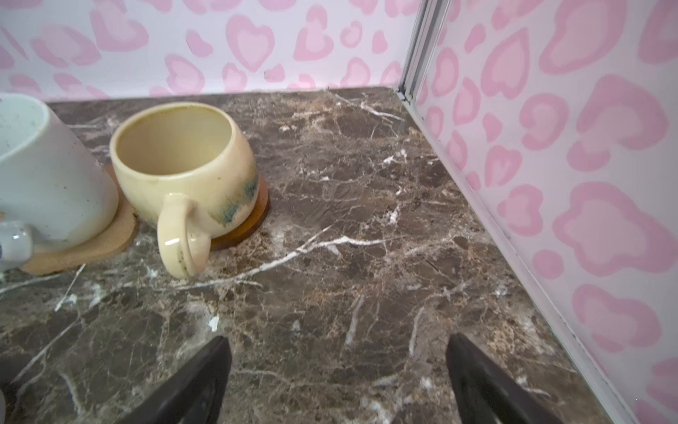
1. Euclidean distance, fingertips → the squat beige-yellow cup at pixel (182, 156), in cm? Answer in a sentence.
Distance is 21.8 cm.
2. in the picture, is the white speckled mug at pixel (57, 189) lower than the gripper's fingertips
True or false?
False.
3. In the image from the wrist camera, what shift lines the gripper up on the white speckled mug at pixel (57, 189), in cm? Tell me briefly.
20.9 cm left and 2.1 cm up, roughly.
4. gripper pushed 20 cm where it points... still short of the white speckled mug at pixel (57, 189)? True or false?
False
